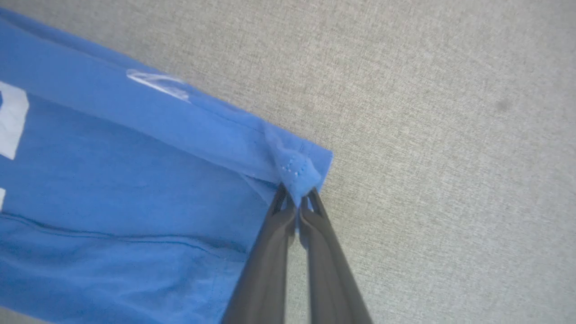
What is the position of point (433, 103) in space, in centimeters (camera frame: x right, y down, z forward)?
(9.5, -3.8, 14.4)

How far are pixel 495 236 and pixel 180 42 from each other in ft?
0.804

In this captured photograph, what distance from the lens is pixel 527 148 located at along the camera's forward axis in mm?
152

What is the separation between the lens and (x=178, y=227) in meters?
0.132

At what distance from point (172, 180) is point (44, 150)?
78mm

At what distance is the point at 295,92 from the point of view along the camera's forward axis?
0.446 ft

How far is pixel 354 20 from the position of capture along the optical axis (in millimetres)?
139

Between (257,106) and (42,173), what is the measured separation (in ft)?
0.441

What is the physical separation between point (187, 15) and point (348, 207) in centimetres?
15.4

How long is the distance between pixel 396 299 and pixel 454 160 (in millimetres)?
102

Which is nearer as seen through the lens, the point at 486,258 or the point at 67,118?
the point at 67,118

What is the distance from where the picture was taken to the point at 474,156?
14.7cm

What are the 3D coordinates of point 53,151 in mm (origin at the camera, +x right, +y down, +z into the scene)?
(-138, -5, 124)

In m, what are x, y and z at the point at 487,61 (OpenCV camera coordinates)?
(0.138, -0.069, 0.148)

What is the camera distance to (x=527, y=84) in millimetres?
152

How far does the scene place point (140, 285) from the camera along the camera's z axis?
12.7 cm

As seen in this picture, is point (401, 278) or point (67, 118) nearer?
point (67, 118)

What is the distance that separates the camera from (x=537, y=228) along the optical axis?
6.10 inches

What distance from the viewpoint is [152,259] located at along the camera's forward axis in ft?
0.420

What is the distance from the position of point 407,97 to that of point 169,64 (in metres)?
0.149
